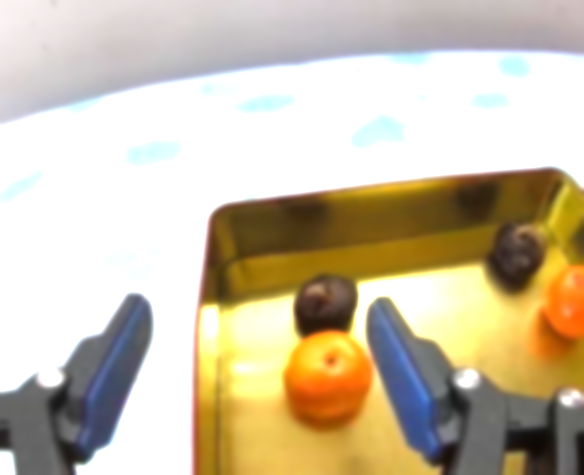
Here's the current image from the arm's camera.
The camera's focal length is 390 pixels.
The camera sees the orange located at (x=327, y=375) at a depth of 6 inches.
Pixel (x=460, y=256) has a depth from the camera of 9 inches.
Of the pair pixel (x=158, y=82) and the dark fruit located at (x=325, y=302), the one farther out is pixel (x=158, y=82).
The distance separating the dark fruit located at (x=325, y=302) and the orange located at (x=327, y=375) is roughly 2 inches.
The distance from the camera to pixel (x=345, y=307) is 8 inches.
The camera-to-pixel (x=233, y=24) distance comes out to 19 inches.
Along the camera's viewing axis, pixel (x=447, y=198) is 9 inches out.
